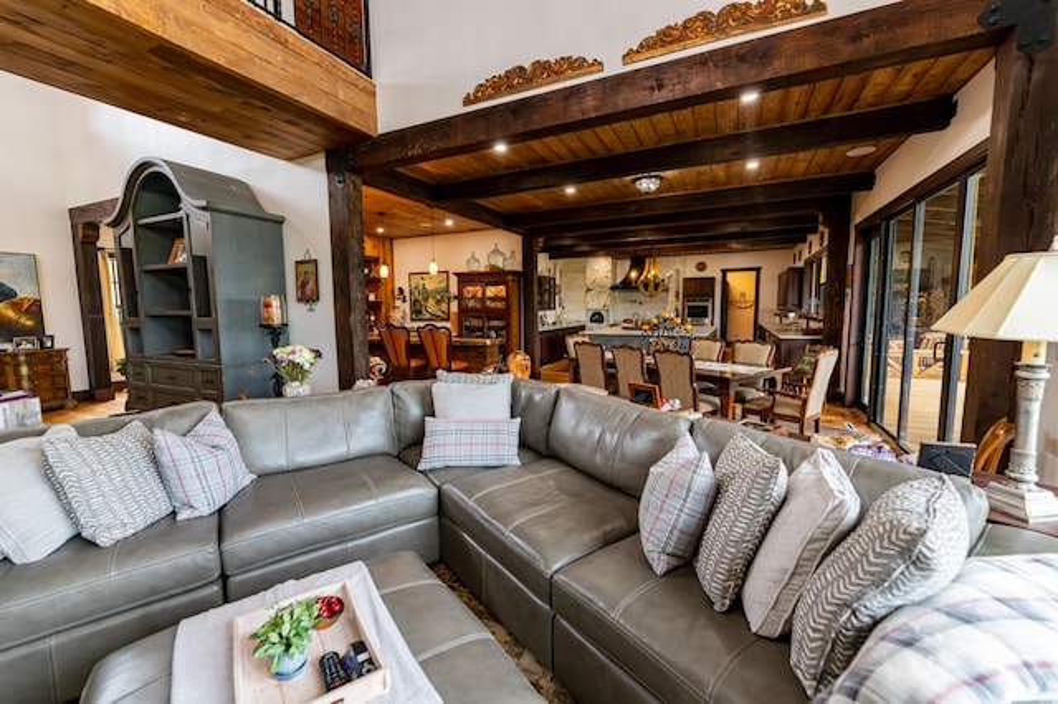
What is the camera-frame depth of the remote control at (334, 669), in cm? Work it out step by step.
Edges: (328, 652), (337, 689)
Physical size across the view: about 9.0 cm
Apparent size = sqrt((337 - 328)^2 + (689 - 652)^2) = 38 px
Focal length: about 450 px
Depth = focal length * physical size / apparent size = 450 * 9.0 / 38 = 106.6 cm
